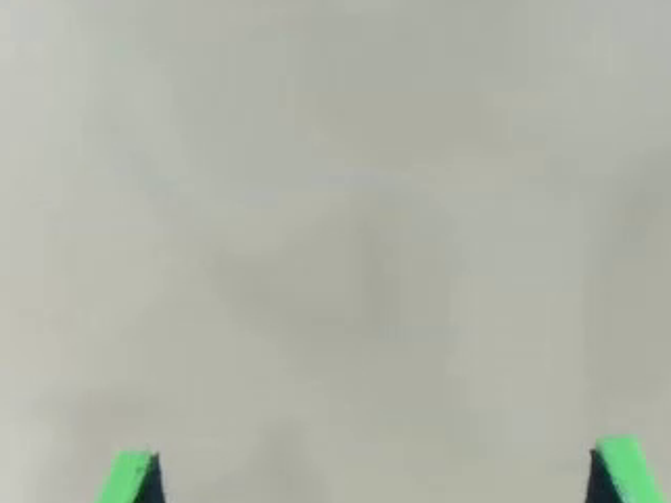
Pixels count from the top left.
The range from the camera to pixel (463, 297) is 17.6 inches.
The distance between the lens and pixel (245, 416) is 17.6 inches.
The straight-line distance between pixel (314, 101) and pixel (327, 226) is 3.5 inches.
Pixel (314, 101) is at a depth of 19.6 inches.
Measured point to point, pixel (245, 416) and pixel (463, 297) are 5.9 inches apart.
